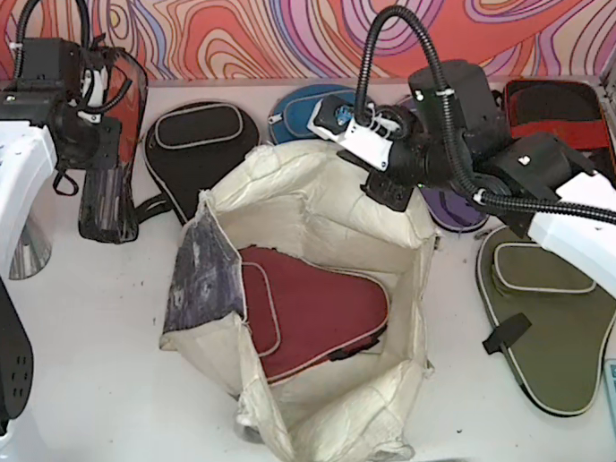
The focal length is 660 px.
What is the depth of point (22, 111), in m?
0.619
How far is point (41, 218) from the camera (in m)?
1.004
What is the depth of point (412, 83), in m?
0.598
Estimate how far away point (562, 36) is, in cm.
119.6
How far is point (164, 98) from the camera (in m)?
1.260
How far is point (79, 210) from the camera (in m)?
0.859
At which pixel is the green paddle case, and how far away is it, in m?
(545, 314), 0.919 m
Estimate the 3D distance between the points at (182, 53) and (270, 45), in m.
0.164
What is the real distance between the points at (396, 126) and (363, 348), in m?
0.355
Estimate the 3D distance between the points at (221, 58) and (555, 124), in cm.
59.5
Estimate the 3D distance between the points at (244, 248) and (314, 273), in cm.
10.6
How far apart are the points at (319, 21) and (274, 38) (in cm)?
8.7
